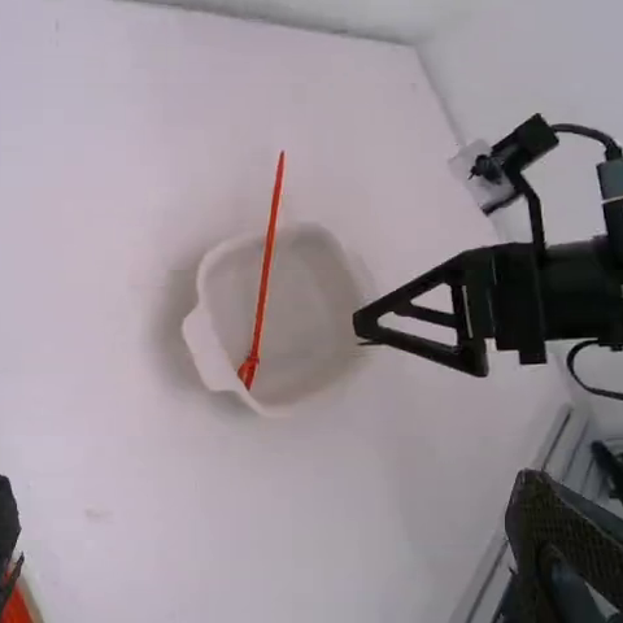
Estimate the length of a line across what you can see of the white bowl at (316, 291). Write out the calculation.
Actual size ≈ 14.8 cm
Edge pixels: (227, 241), (324, 387)
Size in the image = √((324 - 227)² + (387 - 241)²) = 175 px
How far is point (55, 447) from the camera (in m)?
0.305
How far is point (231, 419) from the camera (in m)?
0.397
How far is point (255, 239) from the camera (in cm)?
42.3
